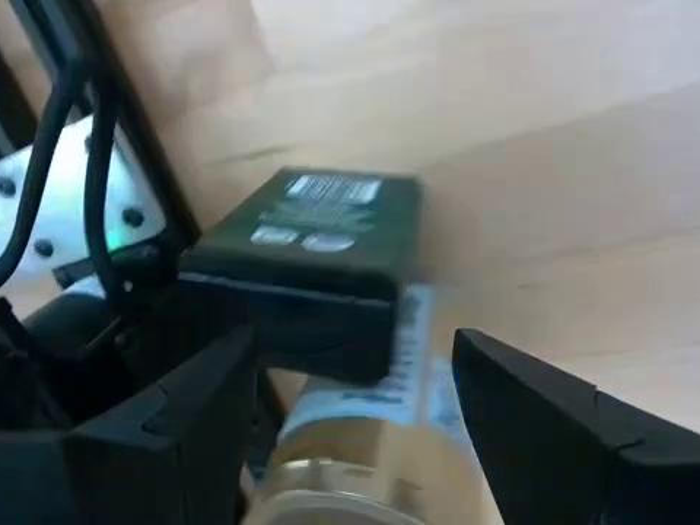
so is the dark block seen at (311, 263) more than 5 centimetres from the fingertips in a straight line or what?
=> No.
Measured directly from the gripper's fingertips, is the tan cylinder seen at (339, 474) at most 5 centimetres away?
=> Yes.
